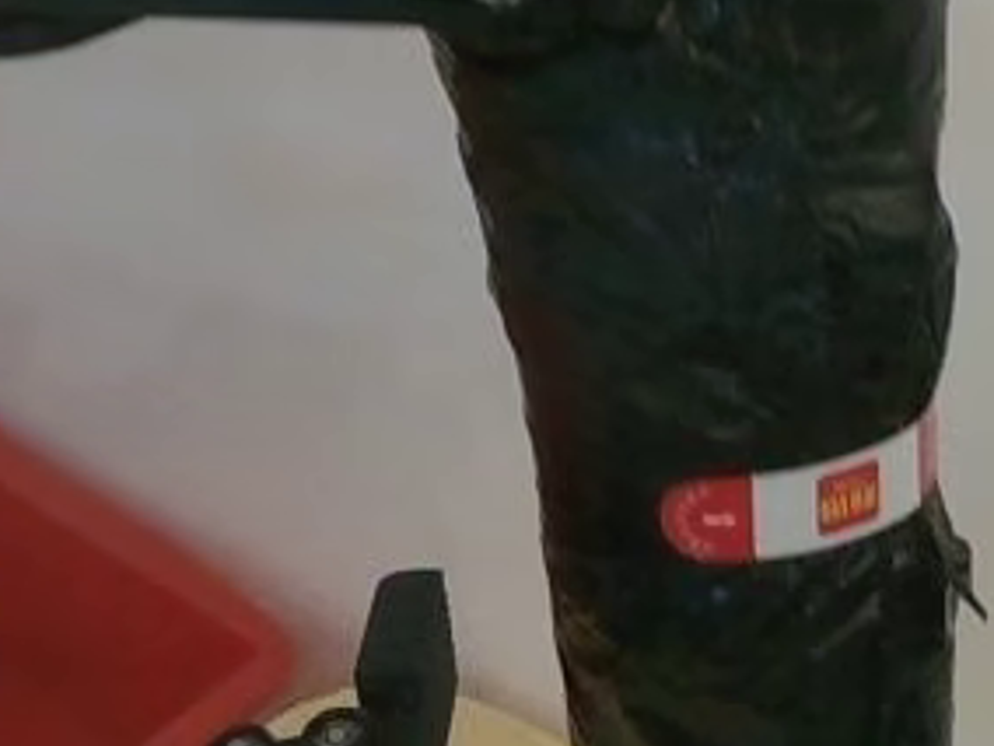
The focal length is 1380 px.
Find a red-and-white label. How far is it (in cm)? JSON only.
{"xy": [782, 513], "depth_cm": 13.5}
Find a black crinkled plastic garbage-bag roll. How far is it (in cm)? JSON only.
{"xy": [701, 176], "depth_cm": 12.0}
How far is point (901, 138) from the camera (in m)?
0.12
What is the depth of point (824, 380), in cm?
12.9
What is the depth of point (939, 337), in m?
0.14
